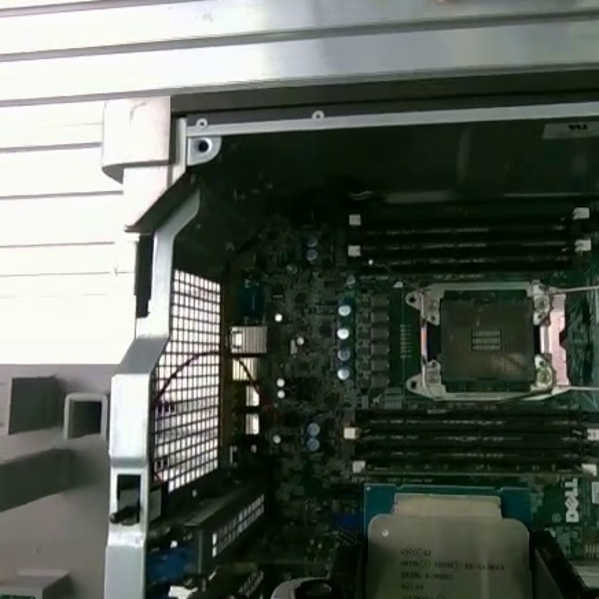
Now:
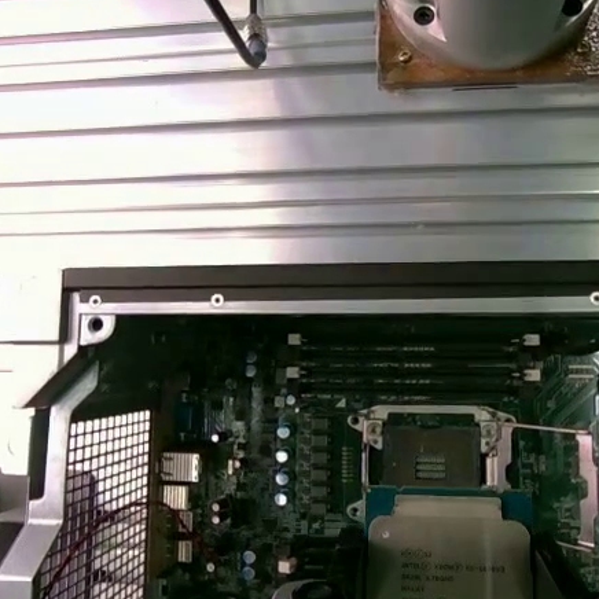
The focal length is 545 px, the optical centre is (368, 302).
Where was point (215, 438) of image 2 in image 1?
[278, 318]
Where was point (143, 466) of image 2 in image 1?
[216, 334]
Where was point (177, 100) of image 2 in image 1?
[229, 13]
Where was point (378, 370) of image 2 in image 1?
[433, 251]
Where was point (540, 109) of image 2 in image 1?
[579, 11]
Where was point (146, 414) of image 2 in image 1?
[217, 287]
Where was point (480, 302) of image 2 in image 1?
[563, 106]
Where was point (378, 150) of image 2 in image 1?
[425, 54]
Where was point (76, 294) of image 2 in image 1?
[183, 120]
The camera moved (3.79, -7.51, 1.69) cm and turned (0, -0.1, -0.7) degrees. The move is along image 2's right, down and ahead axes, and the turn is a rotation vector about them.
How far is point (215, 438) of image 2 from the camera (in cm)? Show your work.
In image 1: (278, 318)
Lens distortion: small
Corrected for the turn = (278, 318) rotated by (0, 0.1, 0.7) degrees = (279, 317)
Shift in y = 317 - 438 = -121 px
Pixels from centre = 317 - 302 = 15 px
Depth = (focal length * move down - pixels from centre * move ahead) / shift = (545 * (-7.51) - 15 * 1.69) / (-121) = (-4092.95 - 25.35) / (-121) = -4118.3 / (-121) = 34.0 cm
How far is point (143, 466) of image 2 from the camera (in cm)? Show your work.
In image 1: (216, 334)
Lens distortion: small
Corrected for the turn = (216, 334) rotated by (0, 0.1, 0.7) degrees = (217, 332)
Shift in y = 332 - 466 = -134 px
Pixels from centre = 332 - 302 = 30 px
Depth = (focal length * move down - pixels from centre * move ahead) / shift = (545 * (-7.51) - 30 * 1.69) / (-134) = (-4092.95 - 50.7) / (-134) = -4143.65 / (-134) = 30.9 cm
